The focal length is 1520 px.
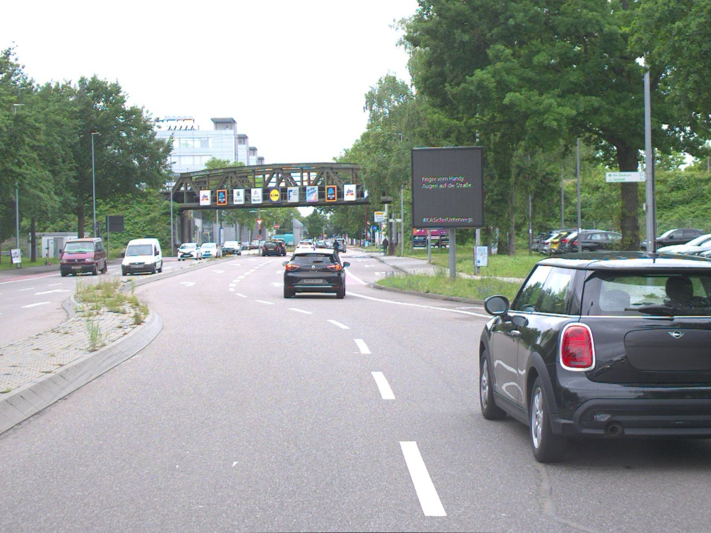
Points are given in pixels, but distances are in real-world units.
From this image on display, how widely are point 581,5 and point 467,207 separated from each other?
9.55 m

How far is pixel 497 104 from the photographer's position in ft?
145

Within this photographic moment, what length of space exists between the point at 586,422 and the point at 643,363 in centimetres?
50

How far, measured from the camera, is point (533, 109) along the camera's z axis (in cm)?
4226

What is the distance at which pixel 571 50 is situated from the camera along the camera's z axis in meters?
43.2

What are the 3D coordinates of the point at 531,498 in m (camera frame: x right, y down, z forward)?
(1.03, 1.34, 8.89)

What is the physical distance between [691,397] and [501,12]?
36874mm

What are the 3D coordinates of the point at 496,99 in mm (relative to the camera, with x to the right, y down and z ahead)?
(4096, -4825, 44183)

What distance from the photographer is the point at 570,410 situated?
31.7 ft

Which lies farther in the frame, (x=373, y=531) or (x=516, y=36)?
(x=516, y=36)

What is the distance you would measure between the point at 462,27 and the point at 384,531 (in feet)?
125

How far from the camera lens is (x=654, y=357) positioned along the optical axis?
30.4 ft

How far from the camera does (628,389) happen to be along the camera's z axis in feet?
30.4

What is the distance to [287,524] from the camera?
8041mm

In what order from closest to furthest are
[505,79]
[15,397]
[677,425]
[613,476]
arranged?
[677,425]
[613,476]
[15,397]
[505,79]

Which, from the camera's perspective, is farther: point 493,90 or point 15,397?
point 493,90

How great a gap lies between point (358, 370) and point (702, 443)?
851 cm

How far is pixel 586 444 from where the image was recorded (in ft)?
30.8

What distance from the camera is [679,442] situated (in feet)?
30.2

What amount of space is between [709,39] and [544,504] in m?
18.9

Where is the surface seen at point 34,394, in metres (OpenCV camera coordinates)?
(-2.79, 1.10, 13.28)

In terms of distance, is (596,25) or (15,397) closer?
(15,397)

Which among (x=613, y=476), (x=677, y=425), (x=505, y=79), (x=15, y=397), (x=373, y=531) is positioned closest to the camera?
(x=373, y=531)
